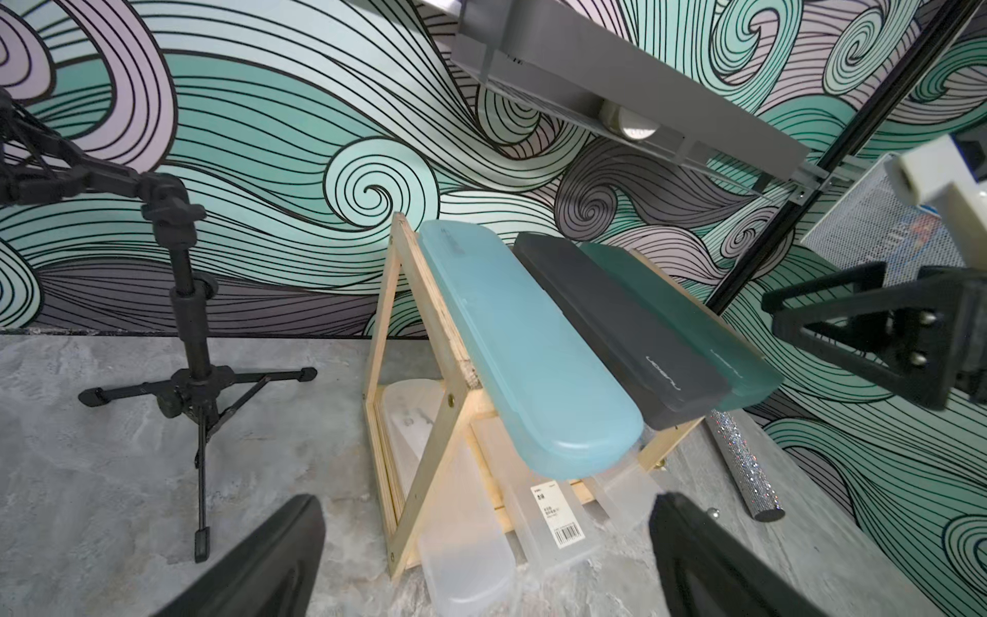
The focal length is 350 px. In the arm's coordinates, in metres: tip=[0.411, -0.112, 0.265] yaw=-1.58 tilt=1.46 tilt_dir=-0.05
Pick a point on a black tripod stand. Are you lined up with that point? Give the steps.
Black tripod stand: pixel (152, 187)
Spot straight below the gripper: below the picture
Error right in the picture: about -0.194 m
Error up in the picture: about 0.152 m
Picture right, in the arm's axes = (cos(yaw), sin(yaw)) = (cos(-1.58), sin(-1.58)) = (-0.009, -1.000)
Picture up, in the arm's axes = (-sin(yaw), cos(yaw)) = (1.000, -0.009)
Move = error right * picture right + error up * picture up = -0.194 * (-0.009, -1.000) + 0.152 * (1.000, -0.009) = (0.154, 0.193) m
New position = tip + move = (0.411, -0.112) + (0.154, 0.193) = (0.565, 0.081) m
Distance to move = sqrt(0.154^2 + 0.193^2) = 0.247 m
Lined up (within 0.02 m)? 0.247 >= 0.02, so no
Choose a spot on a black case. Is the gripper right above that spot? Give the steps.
Black case: pixel (670, 380)
Spot straight below the gripper: below the picture
Error right in the picture: about 0.138 m
Error up in the picture: about 0.118 m
Picture right, in the arm's axes = (cos(yaw), sin(yaw)) = (cos(-1.58), sin(-1.58)) = (-0.009, -1.000)
Picture up, in the arm's axes = (-sin(yaw), cos(yaw)) = (1.000, -0.009)
Move = error right * picture right + error up * picture up = 0.138 * (-0.009, -1.000) + 0.118 * (1.000, -0.009) = (0.117, -0.139) m
New position = tip + move = (0.411, -0.112) + (0.117, -0.139) = (0.528, -0.251) m
Distance to move = sqrt(0.117^2 + (-0.139)^2) = 0.182 m
Lined up (within 0.02 m)? 0.182 >= 0.02, so no
